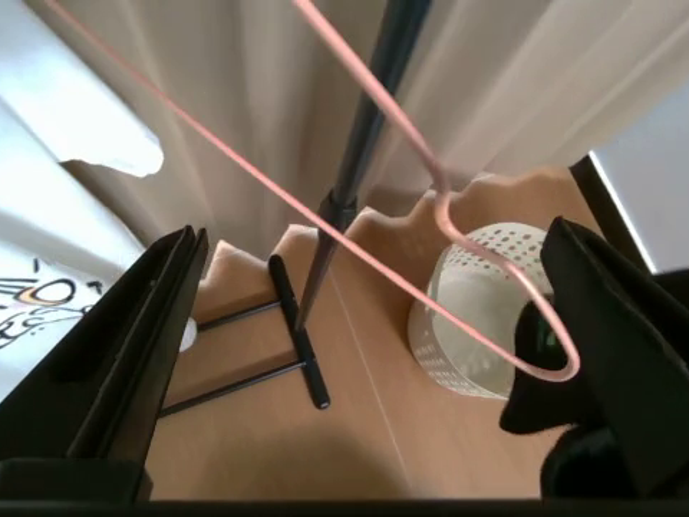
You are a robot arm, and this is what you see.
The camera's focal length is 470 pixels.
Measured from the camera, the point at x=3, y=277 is 370 millimetres away.
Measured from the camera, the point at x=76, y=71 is 354 millimetres away.
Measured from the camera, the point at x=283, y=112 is 690 millimetres away.
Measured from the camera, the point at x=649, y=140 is 1202 millimetres away.
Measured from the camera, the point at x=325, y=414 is 1136 millimetres away.
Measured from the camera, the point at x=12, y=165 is 357 millimetres away.
